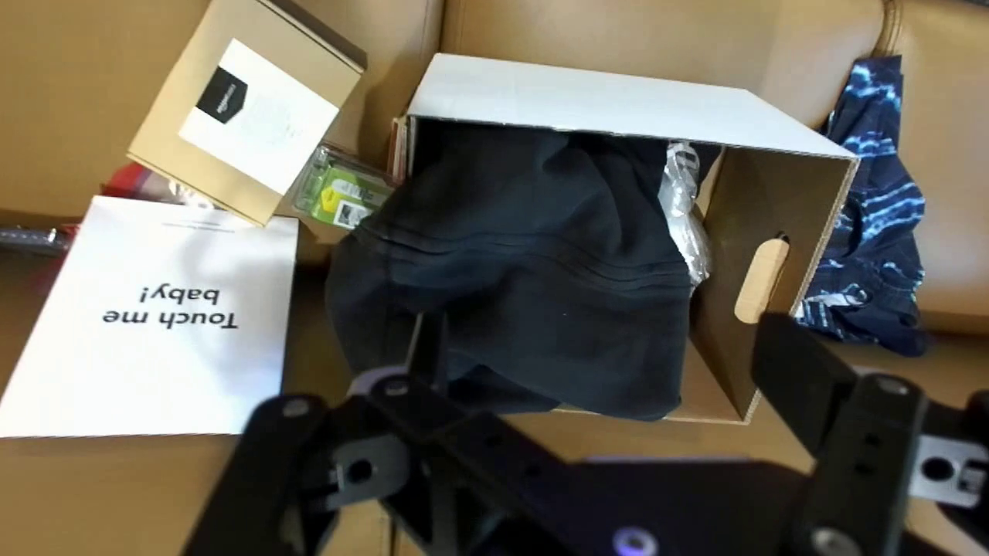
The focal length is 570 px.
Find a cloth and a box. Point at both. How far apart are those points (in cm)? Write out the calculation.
Cloth: at (532, 286), depth: about 55.5 cm
Box: at (617, 96), depth: about 60.7 cm
Gap in the image plane: about 22.3 cm
Depth gap = 60.7 - 55.5 = 5.2 cm
Total distance = sqrt(gap in the image plane^2 + depth gap^2) = sqrt(22.3^2 + 5.2^2) = 22.9 cm
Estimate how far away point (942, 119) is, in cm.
81.7
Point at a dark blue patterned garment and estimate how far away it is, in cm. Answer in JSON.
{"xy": [872, 208], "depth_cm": 83.9}
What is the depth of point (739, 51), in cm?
73.5
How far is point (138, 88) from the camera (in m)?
0.678
